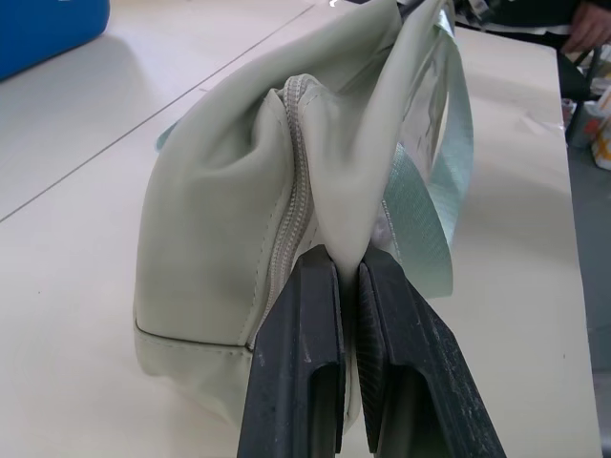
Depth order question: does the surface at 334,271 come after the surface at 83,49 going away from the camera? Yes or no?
no
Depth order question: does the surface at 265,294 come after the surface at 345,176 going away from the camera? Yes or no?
yes
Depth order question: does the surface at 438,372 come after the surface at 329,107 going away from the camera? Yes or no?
no
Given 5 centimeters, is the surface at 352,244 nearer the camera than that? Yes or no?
no
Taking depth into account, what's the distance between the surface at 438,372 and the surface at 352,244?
3.2 centimeters
